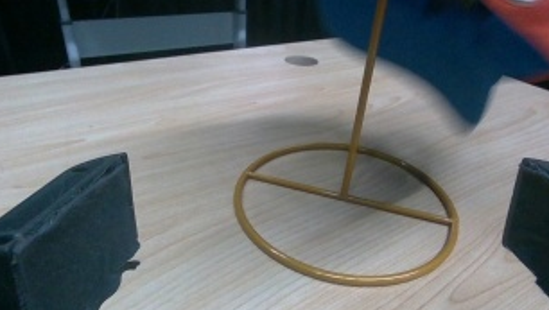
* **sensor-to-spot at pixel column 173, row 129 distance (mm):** 369
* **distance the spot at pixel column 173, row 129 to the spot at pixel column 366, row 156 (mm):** 181
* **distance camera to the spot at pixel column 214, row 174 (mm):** 308
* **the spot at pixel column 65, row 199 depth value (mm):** 69
